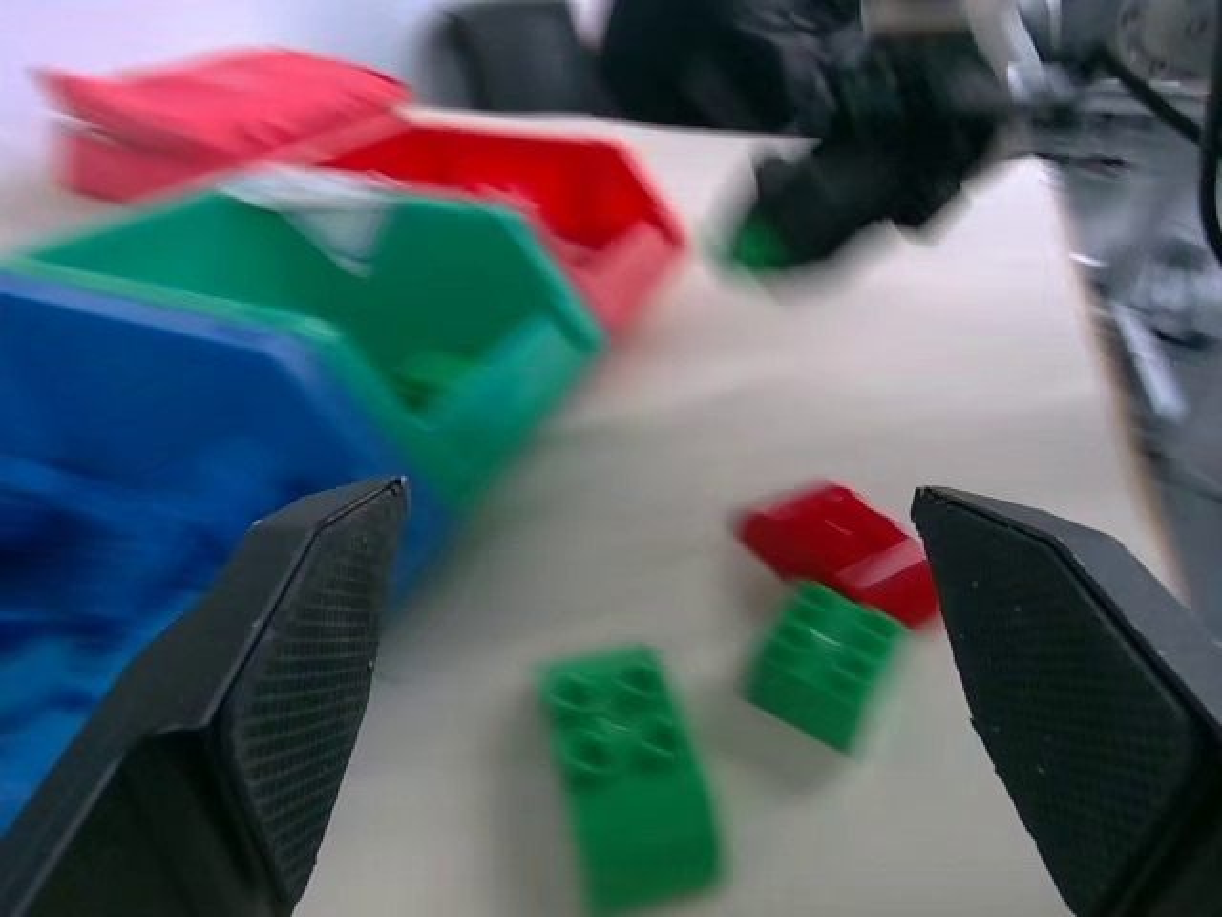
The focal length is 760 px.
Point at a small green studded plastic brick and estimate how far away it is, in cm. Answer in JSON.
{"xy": [634, 784], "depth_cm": 16.2}
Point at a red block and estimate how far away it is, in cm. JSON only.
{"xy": [821, 535], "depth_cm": 23.3}
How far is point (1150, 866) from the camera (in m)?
0.060
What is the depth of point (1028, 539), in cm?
7.8
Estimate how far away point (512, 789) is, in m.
0.182
